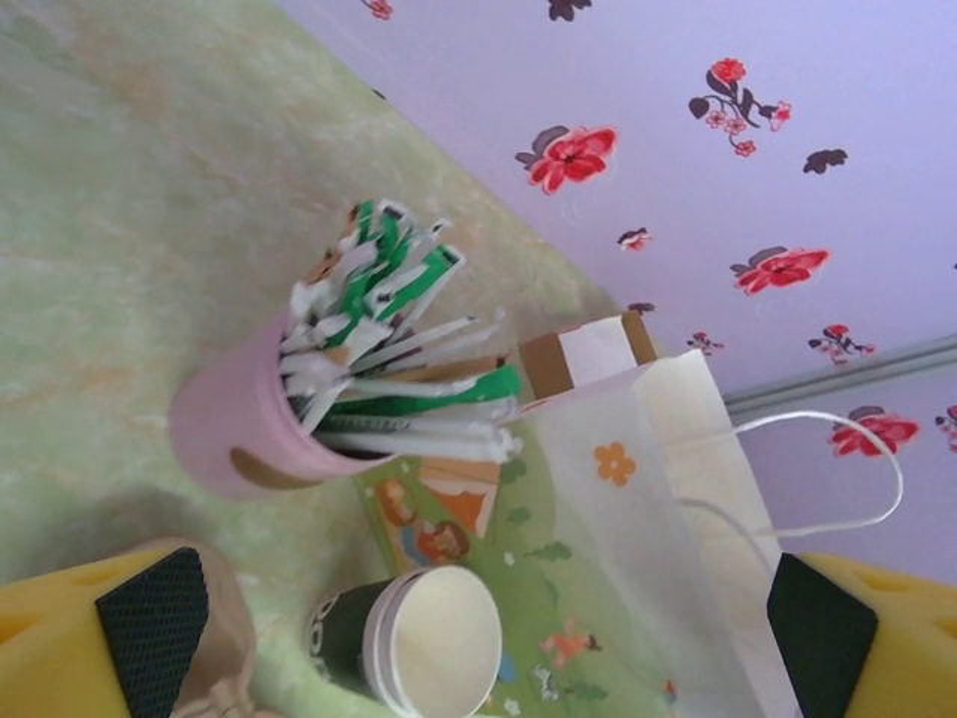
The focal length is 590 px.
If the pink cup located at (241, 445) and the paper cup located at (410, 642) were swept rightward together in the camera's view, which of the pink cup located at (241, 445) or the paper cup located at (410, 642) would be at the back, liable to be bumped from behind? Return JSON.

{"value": "the pink cup"}

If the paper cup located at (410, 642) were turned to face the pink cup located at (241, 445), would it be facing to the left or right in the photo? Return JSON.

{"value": "left"}

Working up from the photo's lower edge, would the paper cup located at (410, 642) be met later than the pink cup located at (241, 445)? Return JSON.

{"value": "no"}

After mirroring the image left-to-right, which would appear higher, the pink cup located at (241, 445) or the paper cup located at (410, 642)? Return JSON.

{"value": "the pink cup"}

